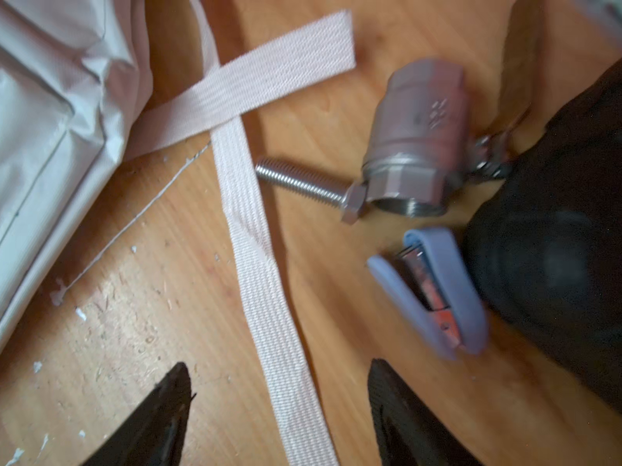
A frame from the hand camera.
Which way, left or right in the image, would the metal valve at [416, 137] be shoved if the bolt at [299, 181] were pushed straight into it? right
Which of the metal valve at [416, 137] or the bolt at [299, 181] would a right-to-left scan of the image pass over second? the bolt
